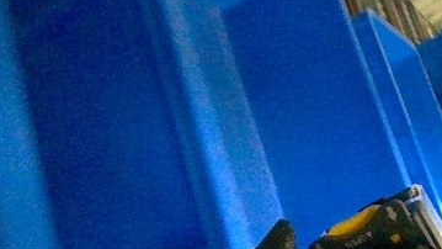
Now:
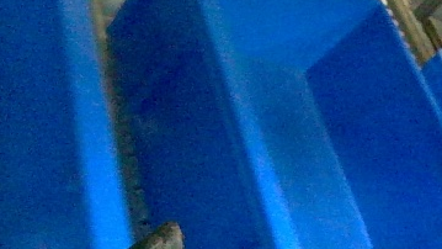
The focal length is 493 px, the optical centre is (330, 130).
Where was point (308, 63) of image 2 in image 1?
[229, 2]
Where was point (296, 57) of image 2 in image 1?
out of view
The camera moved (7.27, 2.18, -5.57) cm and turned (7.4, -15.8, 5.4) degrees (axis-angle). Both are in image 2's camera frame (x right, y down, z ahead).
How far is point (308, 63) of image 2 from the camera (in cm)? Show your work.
Same point in image 1: (229, 2)
Lens distortion: small
Without the rotation = (229, 2) rotated by (-7.4, 15.8, -5.4) degrees = (359, 74)
Parallax in x = 359 - 308 = 51 px
Pixels from centre = 359 - 330 = 29 px
Depth = (focal length * move right - pixels from centre * move ahead) / parallax = (493 * 7.27 - 29 * (-5.57)) / 51 = (3584.11 - (-161.53)) / 51 = 3745.64 / 51 = 73.4 cm
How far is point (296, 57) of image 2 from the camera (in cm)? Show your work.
Same point in image 1: out of view, so can't triangulate
Depth: about 71.6 cm
